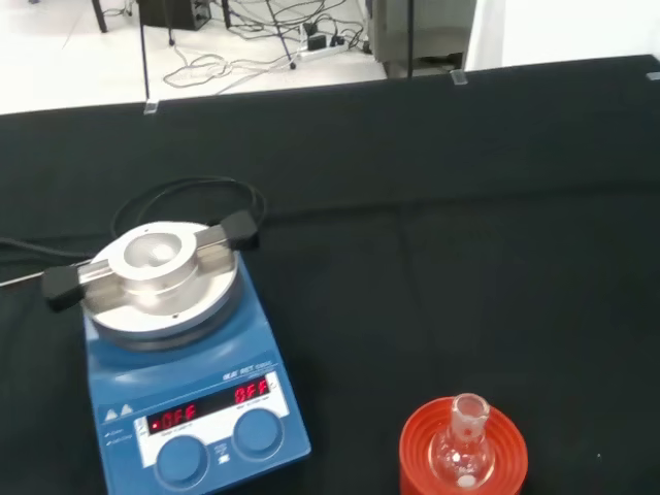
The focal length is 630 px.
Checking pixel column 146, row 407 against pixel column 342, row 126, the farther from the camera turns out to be pixel column 342, row 126.
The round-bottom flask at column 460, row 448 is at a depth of 46.5 centimeters.
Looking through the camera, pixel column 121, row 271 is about 55.0 centimeters away.
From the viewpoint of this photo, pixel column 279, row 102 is 99.8 centimeters away.
